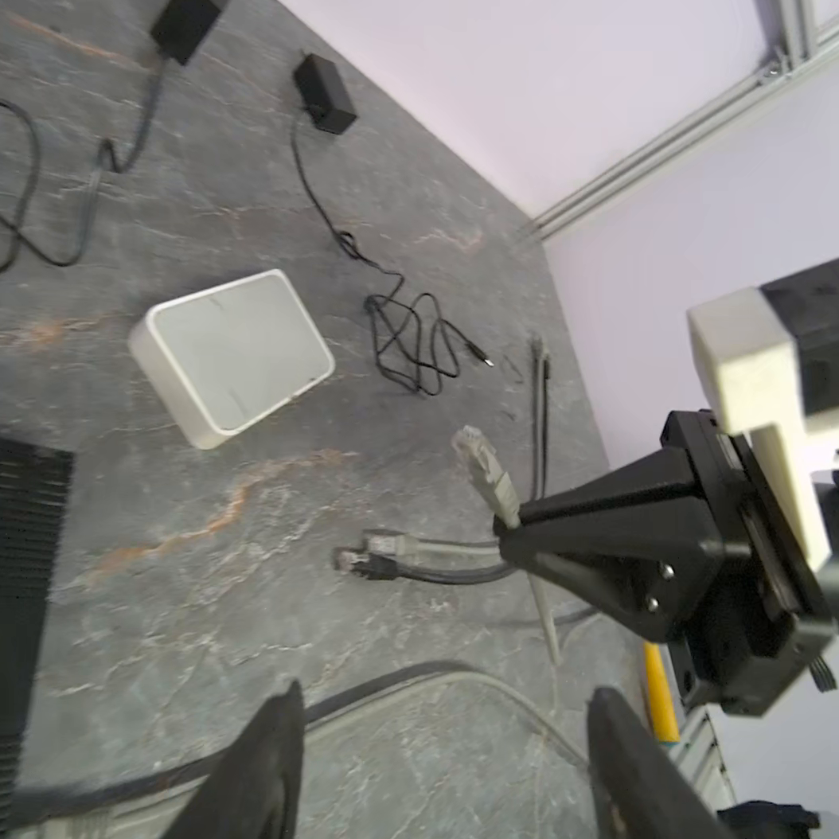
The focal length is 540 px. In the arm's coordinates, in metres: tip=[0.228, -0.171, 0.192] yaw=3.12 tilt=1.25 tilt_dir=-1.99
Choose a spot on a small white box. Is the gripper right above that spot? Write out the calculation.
Small white box: pixel (229, 349)
Going straight down, the gripper lands at: (35, 778)
Error right in the image ≈ 0.016 m
Error up in the image ≈ 0.181 m
Image right, in the arm's axes = (cos(yaw), sin(yaw)) = (cos(3.12), sin(3.12)) = (-1.000, 0.022)
Image up, in the arm's axes = (-sin(yaw), cos(yaw)) = (-0.022, -1.000)
Move = error right × image right + error up × image up = 0.016 × (-1.000, 0.022) + 0.181 × (-0.022, -1.000) = (-0.020, -0.181) m
Target = tip + move = (0.228, -0.171) + (-0.020, -0.181) = (0.208, -0.352) m
Distance to move = √((-0.020)² + (-0.181)²) = 0.182 m
Lined up (within 0.02 m)? 0.182 ≥ 0.02, so no
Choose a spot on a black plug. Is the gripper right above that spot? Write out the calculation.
Black plug: pixel (197, 3)
Going straight down, the gripper lands at: (35, 778)
Error right in the image ≈ -0.068 m (measured in the arm's xy plane; from this camera angle, the point appears right of the landing spot)
Error up in the image ≈ 0.378 m
Image right, in the arm's axes = (cos(yaw), sin(yaw)) = (cos(3.12), sin(3.12)) = (-1.000, 0.022)
Image up, in the arm's axes = (-sin(yaw), cos(yaw)) = (-0.022, -1.000)
Move = error right × image right + error up × image up = -0.068 × (-1.000, 0.022) + 0.378 × (-0.022, -1.000) = (0.060, -0.379) m
Target = tip + move = (0.228, -0.171) + (0.060, -0.379) = (0.288, -0.550) m
Distance to move = √(0.060² + (-0.379)²) = 0.384 m
Lined up (within 0.02 m)? 0.384 ≥ 0.02, so no
